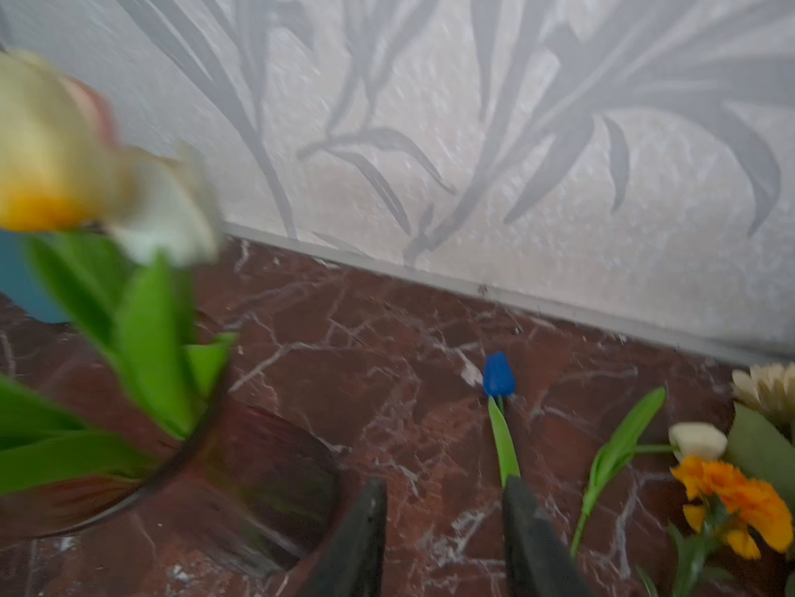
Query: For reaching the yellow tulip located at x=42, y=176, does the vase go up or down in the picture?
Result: up
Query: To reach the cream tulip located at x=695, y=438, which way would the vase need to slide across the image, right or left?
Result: right
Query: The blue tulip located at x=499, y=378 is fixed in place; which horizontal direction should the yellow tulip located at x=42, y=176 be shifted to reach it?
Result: right
